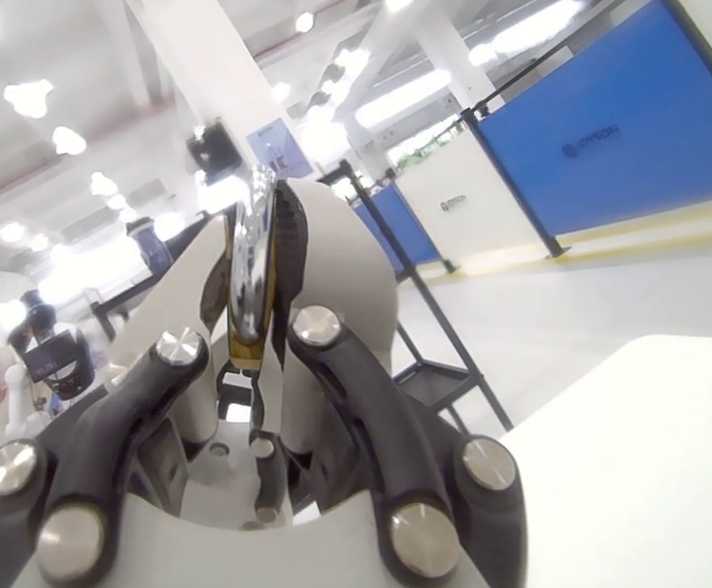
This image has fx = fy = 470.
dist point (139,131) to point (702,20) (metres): 5.54
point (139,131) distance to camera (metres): 5.44
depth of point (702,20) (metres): 1.86
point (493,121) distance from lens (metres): 2.99
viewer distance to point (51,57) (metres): 3.63
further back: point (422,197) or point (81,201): point (81,201)
